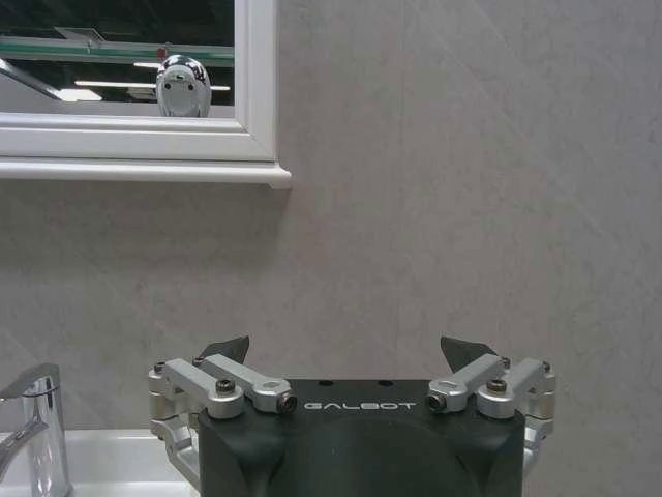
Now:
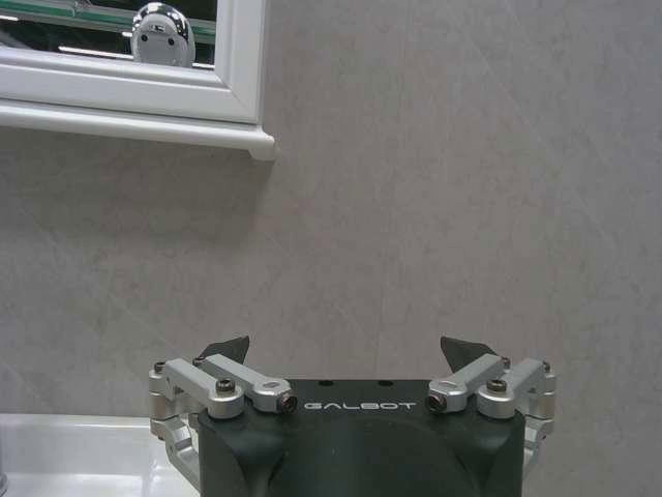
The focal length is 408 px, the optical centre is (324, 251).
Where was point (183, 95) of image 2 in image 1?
[209, 143]
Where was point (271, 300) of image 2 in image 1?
[296, 315]
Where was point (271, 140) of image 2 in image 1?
[288, 174]
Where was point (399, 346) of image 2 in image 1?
[417, 350]
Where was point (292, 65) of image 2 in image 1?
[301, 102]
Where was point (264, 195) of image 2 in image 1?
[283, 220]
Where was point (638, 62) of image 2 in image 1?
[624, 72]
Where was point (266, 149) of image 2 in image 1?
[283, 182]
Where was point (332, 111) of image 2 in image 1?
[340, 140]
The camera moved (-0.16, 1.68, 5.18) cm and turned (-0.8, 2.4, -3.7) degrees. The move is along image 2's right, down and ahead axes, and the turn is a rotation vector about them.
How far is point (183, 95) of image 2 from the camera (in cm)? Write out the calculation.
In image 1: (209, 143)
Lens distortion: small
Corrected for the turn = (209, 143) rotated by (0.8, -2.4, 3.7) degrees = (197, 128)
Parallax in y = 128 - 95 = 33 px
Pixels from centre = 128 - 251 = -123 px
Depth = (focal length * move down - pixels from centre * move ahead) / parallax = (408 * 1.68 - (-123) * 5.18) / 33 = (685.44 - (-637.14)) / 33 = 1322.58 / 33 = 40.1 cm
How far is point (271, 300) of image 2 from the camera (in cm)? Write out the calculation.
In image 1: (296, 315)
Lens distortion: small
Corrected for the turn = (296, 315) rotated by (0.8, -2.4, 3.7) degrees = (275, 307)
Parallax in y = 307 - 300 = 7 px, too small to triangulate
Depth by eye: about 55.9 cm
